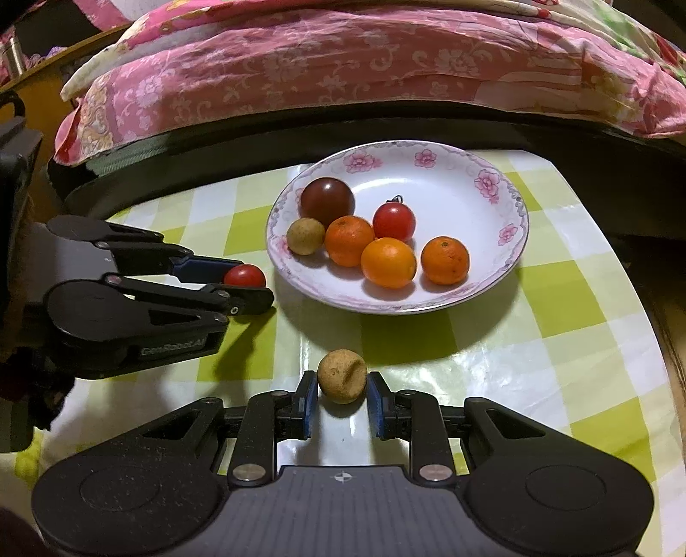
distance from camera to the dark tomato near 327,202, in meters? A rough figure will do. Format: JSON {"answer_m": 0.22}
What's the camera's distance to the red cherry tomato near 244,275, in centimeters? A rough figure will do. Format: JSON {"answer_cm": 20}
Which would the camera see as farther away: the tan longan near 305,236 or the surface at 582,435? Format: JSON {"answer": "tan longan near 305,236"}
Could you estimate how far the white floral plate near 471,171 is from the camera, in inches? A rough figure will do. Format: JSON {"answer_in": 9}
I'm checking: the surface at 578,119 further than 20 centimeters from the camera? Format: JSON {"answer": true}
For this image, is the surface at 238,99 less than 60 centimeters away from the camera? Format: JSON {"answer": true}
